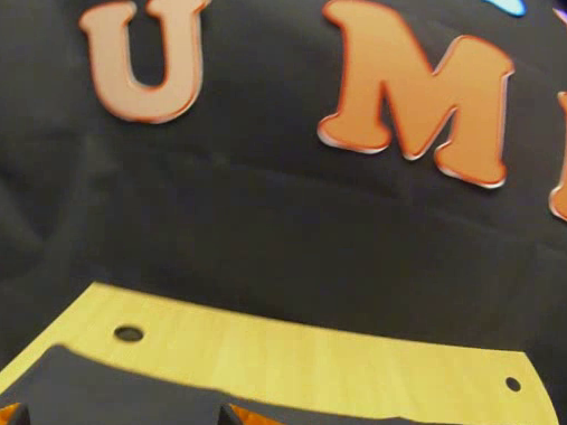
Looking through the camera, the wooden table located at (302, 357) is about 584 mm away.
The camera sees the point at (281, 399) at a depth of 459 mm.
The point at (247, 176) lies at roughly 612 mm from the camera.
A string stretched from the wooden table located at (302, 357) to the point at (329, 124) would measure 436 mm.
In this image, the depth of the point at (106, 215) is roughly 624 mm.
